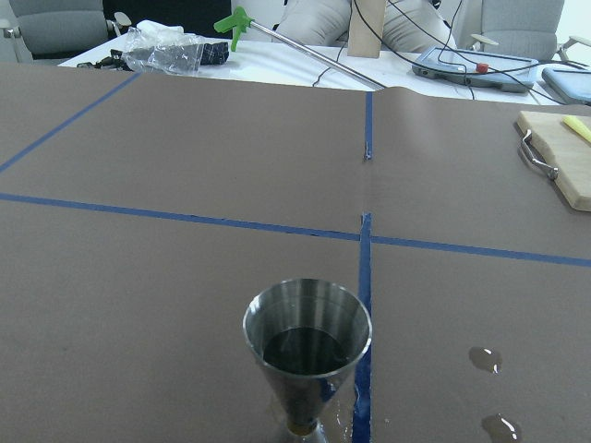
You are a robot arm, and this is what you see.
closer one (point <54, 190>, point <81, 334>) = point <81, 334>
point <511, 59> depth (from camera) (centimeters) = 115.9
camera-to-point <97, 312> distance (centimeters) = 31.2
farther object (point <403, 317> | point <354, 149>) = point <354, 149>
real distance point <354, 149> to point <54, 190> (centimeters) = 34.0
distance camera to point <112, 317> (centimeters) = 30.8
